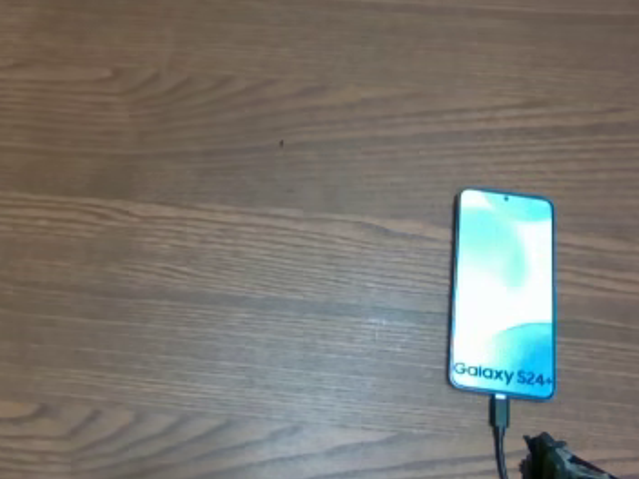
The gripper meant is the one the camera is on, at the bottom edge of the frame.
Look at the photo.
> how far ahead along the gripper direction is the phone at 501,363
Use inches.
Around 11.0 inches to go.
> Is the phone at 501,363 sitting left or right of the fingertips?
Going by the photo, right.
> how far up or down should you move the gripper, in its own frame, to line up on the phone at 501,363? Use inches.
You'd move 7.0 inches down.
